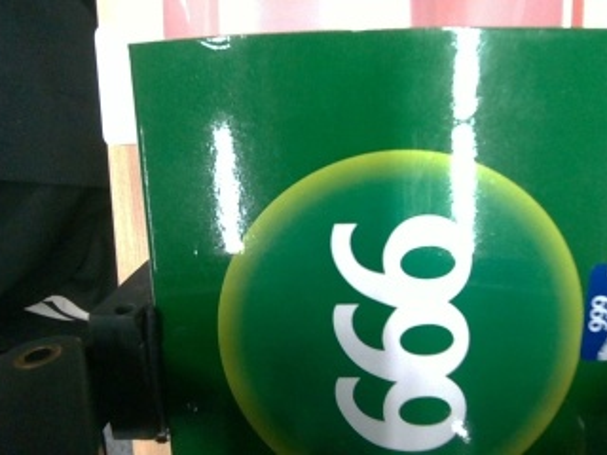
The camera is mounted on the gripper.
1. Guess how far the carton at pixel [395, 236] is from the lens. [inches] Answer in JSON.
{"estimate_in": 2.4}
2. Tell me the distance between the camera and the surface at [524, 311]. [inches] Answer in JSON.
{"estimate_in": 2.4}
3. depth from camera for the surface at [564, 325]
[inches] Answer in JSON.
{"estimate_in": 2.4}
